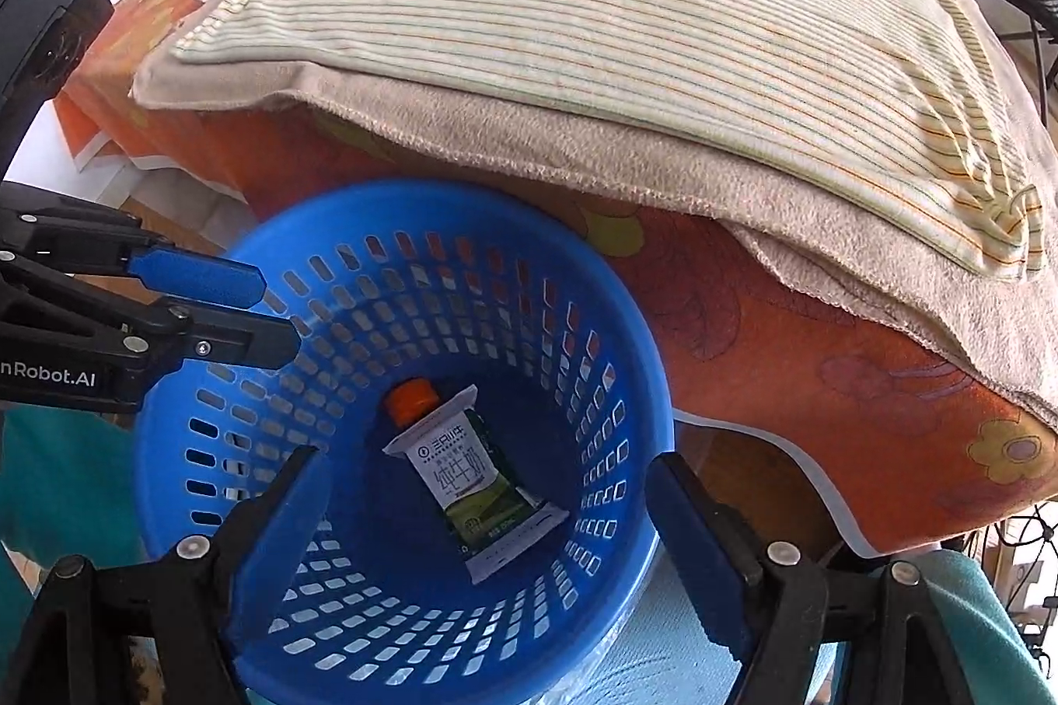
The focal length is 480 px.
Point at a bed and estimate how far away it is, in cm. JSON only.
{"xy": [635, 36], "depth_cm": 17.4}
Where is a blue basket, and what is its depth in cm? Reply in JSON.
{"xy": [635, 404], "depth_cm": 18.0}
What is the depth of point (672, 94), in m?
0.156
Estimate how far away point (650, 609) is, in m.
0.340
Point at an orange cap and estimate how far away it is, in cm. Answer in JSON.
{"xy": [410, 400], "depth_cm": 41.2}
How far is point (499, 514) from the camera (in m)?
0.366
